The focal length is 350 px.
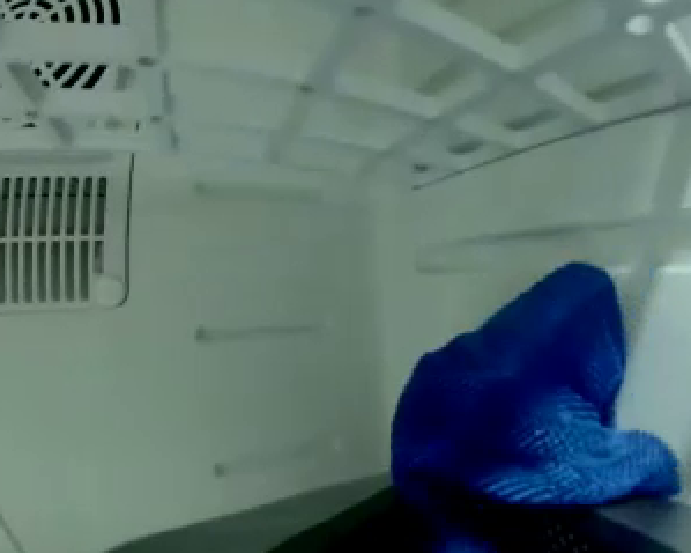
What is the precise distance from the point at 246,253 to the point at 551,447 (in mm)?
136

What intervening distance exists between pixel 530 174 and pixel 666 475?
102mm

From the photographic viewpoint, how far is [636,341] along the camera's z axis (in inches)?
2.58

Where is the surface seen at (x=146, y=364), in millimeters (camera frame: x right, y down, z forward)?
(-82, 34, 140)

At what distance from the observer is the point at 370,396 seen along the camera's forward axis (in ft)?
0.56

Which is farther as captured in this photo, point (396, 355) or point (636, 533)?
point (396, 355)

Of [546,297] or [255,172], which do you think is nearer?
[546,297]

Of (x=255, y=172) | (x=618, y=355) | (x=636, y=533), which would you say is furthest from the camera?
(x=255, y=172)

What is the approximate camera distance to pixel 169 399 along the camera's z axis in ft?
0.47

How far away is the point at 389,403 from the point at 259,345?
0.231ft

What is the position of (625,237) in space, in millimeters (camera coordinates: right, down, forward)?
(70, -11, 70)

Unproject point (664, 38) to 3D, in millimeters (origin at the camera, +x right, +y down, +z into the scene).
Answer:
(53, -45, 38)

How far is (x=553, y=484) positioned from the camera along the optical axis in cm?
6.2

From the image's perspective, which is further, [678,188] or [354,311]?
[354,311]

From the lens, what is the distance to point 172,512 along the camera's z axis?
0.448 ft

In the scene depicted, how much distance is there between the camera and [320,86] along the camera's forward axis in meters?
0.08

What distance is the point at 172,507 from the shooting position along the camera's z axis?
13.7 centimetres

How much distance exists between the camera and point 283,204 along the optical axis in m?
0.16

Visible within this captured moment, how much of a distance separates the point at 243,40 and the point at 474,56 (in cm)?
13.4

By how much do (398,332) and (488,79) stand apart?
0.13 metres

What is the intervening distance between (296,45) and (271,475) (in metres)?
0.20

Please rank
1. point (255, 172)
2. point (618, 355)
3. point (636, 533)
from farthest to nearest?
1. point (255, 172)
2. point (618, 355)
3. point (636, 533)

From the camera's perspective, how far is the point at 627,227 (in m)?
0.07
